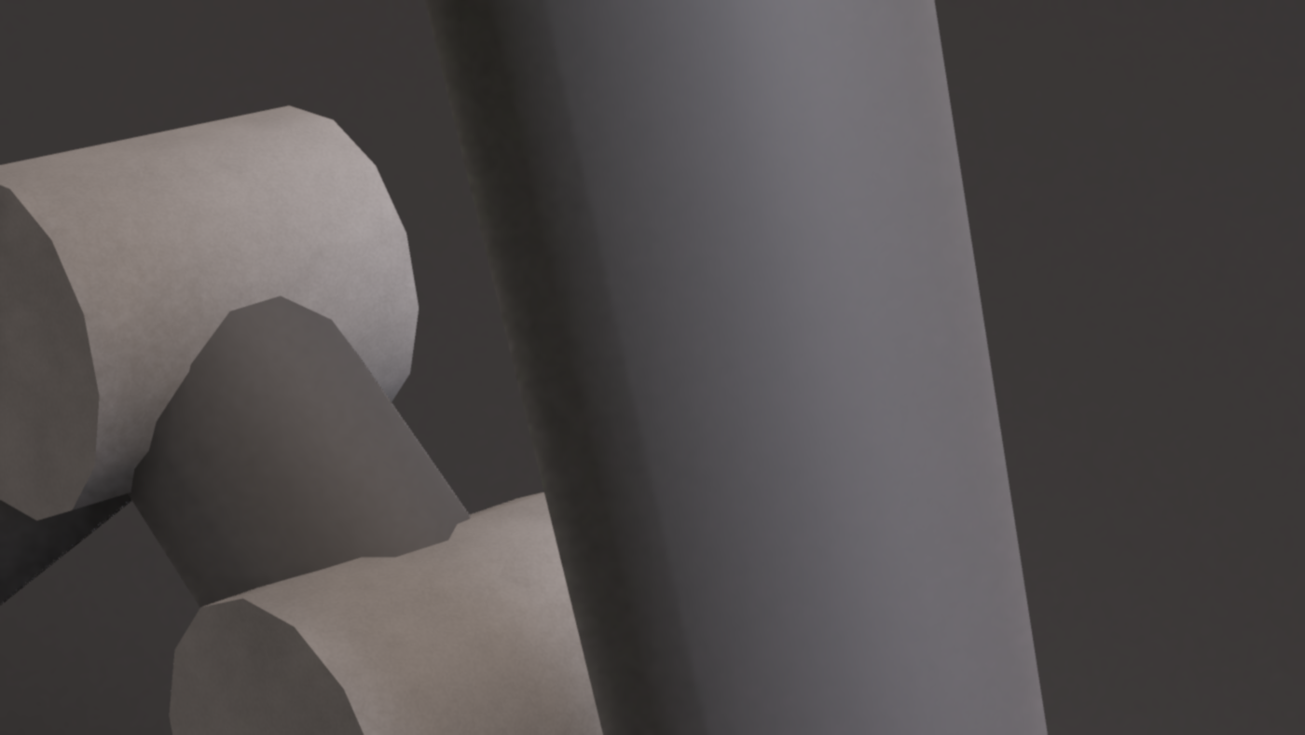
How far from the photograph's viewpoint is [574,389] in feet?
1.39

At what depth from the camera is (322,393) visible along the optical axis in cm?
62.7

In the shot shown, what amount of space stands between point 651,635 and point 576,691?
155 millimetres

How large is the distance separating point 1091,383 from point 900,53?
3.149 feet

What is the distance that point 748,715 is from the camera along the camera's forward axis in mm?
441

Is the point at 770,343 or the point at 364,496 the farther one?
the point at 364,496

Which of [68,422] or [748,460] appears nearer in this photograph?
[748,460]

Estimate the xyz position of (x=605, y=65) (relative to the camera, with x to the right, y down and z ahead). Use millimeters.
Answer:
(-7, -44, 390)

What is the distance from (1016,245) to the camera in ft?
5.13

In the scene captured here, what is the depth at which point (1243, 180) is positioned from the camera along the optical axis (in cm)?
169.7

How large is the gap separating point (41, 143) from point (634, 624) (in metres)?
1.41

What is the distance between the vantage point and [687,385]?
0.41m

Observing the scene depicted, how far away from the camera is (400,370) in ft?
2.22

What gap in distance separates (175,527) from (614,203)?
0.26 meters

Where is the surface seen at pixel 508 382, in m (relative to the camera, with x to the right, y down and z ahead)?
(-0.073, 0.008, 1.346)

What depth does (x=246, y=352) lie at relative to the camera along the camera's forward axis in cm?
62.7

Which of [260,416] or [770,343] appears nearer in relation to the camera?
[770,343]

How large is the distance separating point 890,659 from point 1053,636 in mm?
647

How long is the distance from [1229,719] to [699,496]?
627 millimetres

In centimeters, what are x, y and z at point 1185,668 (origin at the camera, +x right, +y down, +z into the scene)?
(20.9, 11.8, 104.3)

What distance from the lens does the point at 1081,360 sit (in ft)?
4.52
